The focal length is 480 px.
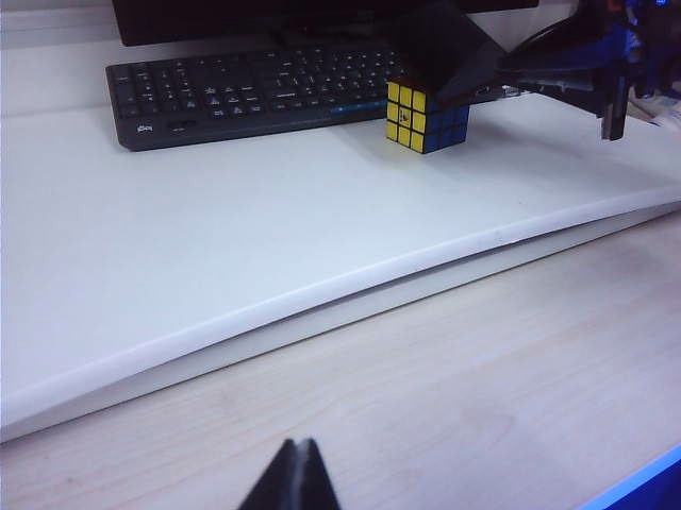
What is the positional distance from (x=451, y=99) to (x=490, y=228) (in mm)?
121

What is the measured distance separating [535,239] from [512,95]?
294 millimetres

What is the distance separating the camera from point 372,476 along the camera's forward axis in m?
0.26

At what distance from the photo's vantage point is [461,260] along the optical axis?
361 millimetres

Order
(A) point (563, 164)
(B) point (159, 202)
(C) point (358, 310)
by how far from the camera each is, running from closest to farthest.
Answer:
(C) point (358, 310)
(B) point (159, 202)
(A) point (563, 164)

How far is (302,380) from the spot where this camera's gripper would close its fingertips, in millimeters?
216

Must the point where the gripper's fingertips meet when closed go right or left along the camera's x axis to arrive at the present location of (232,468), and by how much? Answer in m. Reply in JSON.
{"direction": "left", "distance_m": 0.053}

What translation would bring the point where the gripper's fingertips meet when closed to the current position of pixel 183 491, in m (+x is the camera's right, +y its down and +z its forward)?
(-0.075, 0.082, 0.152)

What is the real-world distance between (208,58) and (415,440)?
46.9cm

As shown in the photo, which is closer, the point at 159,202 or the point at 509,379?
the point at 509,379

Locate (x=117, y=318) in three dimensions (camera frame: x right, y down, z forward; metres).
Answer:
(-0.130, 0.035, 0.273)

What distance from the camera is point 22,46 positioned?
52.2 cm

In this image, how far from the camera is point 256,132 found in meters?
0.49

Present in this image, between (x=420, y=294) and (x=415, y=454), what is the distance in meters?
0.13

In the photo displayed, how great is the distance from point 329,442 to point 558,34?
1.078 ft

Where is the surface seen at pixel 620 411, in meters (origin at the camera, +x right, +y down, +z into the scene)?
(0.162, 0.093, 0.291)

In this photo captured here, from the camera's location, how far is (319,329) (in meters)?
0.33

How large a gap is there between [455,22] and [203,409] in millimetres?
379

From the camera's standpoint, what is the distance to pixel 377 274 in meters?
0.32

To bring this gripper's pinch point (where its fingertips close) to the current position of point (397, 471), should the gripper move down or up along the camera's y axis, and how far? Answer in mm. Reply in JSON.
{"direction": "down", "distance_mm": 77}

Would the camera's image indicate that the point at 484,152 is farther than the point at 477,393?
Yes

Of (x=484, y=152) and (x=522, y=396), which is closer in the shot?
(x=522, y=396)

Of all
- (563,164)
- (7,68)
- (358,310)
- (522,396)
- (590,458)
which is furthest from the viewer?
(7,68)

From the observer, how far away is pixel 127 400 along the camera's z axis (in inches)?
11.35

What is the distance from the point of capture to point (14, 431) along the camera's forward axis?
9.72 inches

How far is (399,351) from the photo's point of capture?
1.078ft

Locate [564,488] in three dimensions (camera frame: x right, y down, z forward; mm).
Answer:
(111, 120, 251)
